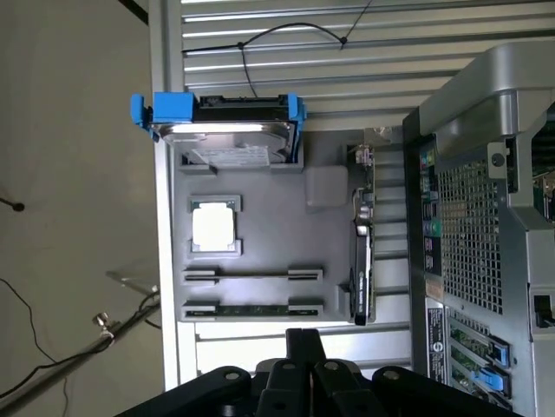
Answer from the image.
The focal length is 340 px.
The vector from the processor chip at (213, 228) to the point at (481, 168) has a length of 248 mm.
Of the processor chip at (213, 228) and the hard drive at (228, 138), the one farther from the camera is the processor chip.
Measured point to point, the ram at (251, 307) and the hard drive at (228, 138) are 194 mm apart.
